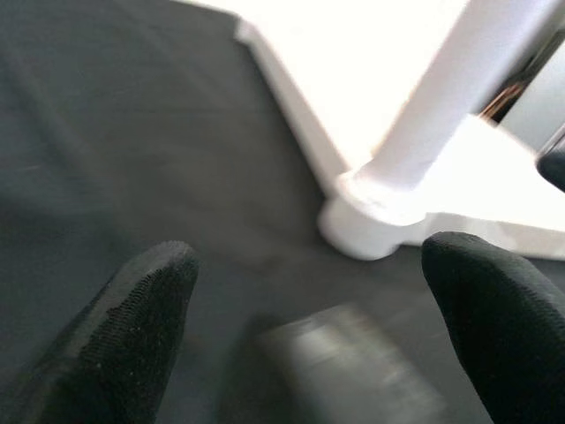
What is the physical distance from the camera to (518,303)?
0.221ft

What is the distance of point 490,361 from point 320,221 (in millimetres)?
169

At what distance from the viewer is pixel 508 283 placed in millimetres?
69

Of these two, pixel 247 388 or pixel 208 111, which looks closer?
pixel 247 388

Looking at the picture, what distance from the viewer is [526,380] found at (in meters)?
0.064

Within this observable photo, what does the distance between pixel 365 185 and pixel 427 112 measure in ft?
0.169

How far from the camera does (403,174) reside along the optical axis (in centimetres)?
19.7

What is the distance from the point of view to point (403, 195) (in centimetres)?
20.5

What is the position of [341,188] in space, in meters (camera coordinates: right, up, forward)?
(0.032, 0.013, 0.214)

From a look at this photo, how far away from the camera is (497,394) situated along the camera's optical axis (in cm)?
7.1

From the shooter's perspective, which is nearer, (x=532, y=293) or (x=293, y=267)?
(x=532, y=293)

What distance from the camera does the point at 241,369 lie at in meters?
0.152

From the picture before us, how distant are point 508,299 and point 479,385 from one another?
2.1 centimetres

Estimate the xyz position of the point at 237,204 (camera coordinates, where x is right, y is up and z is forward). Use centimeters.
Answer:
(-3.2, 0.4, 23.7)

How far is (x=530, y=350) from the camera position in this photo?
0.210 ft

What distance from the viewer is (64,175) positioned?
207mm

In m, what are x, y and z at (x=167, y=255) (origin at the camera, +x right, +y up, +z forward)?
(-0.029, -0.011, 0.087)

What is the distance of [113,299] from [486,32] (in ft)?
0.568

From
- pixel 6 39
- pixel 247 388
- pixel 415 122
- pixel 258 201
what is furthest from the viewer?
pixel 6 39

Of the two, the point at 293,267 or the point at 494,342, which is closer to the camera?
the point at 494,342

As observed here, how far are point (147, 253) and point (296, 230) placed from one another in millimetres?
154

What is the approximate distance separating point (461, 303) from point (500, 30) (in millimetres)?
129

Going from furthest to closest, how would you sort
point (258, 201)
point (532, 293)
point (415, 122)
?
point (258, 201) > point (415, 122) > point (532, 293)
